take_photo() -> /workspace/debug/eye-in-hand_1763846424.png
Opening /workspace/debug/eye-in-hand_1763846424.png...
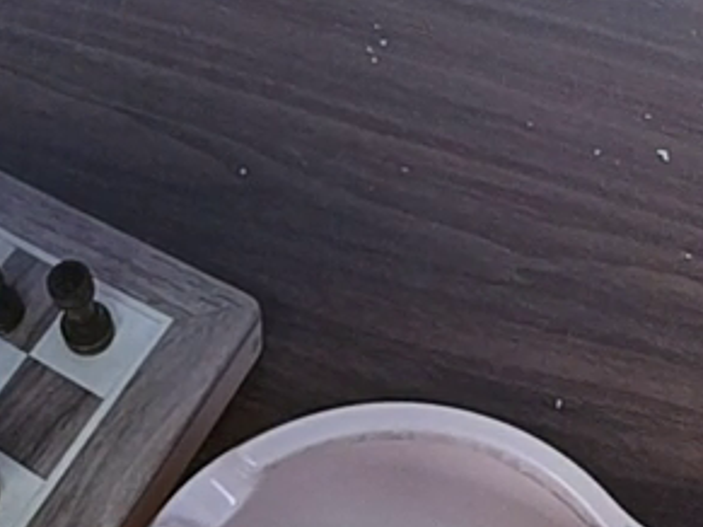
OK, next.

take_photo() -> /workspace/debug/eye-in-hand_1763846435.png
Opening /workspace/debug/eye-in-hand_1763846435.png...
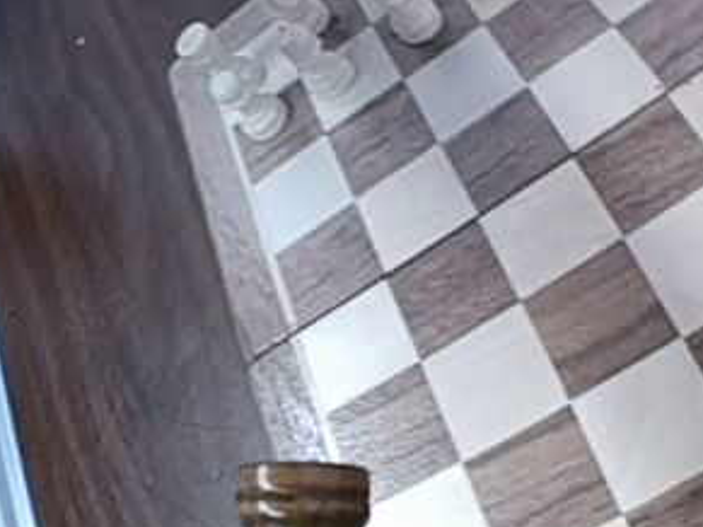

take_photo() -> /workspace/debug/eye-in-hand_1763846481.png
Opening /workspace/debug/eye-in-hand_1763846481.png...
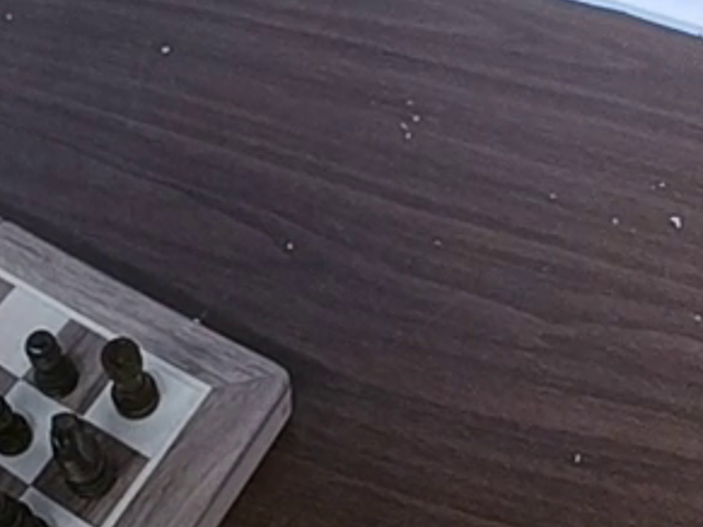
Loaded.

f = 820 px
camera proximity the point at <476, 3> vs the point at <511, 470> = point at <511, 470>
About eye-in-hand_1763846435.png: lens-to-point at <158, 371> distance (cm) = 29.8
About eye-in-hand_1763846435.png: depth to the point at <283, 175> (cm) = 26.4
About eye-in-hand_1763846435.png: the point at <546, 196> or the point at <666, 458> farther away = point at <546, 196>
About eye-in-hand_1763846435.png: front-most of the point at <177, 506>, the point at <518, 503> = point at <518, 503>
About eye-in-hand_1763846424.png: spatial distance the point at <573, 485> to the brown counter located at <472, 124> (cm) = 18.4
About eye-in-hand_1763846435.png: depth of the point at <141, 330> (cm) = 31.0
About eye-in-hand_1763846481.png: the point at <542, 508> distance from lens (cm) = 28.4
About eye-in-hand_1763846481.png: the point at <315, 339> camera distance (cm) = 32.4
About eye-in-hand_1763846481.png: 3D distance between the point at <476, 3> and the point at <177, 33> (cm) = 17.7
